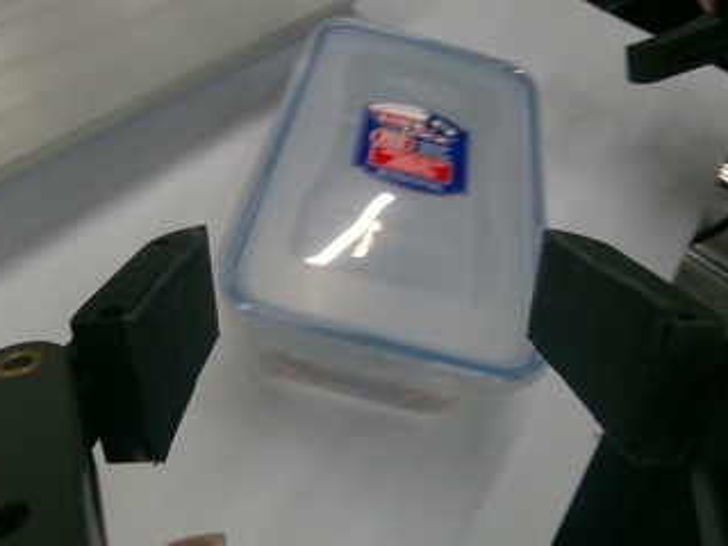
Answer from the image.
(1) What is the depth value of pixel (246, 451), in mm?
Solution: 201 millimetres.
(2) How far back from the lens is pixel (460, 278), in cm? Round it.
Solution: 19 centimetres.
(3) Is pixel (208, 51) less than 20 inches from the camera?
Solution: Yes.
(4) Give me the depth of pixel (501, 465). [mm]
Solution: 223 millimetres.
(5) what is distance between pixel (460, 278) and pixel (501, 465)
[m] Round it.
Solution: 0.09 metres.
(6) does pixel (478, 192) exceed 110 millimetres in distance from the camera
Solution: Yes.
